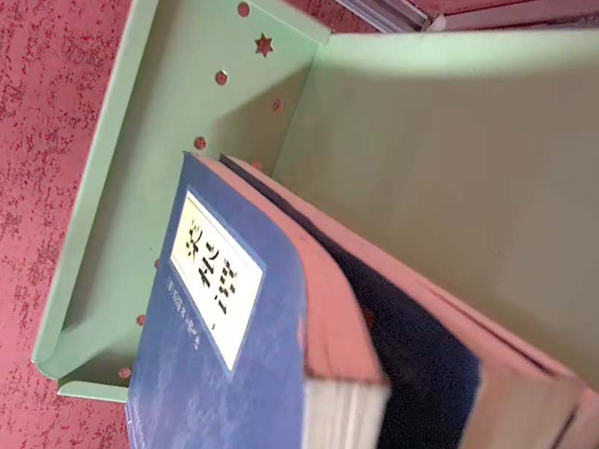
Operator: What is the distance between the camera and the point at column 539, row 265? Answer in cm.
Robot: Approximately 12.0 cm.
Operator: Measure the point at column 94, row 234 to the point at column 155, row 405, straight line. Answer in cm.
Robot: Approximately 8.6 cm.
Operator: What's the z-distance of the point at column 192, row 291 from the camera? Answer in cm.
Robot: Approximately 17.2 cm.
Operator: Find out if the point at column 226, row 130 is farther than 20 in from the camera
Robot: No.
